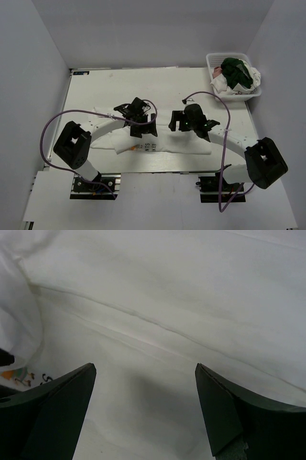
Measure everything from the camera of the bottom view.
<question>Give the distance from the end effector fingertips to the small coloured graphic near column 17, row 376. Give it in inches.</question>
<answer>9.7 inches.</answer>
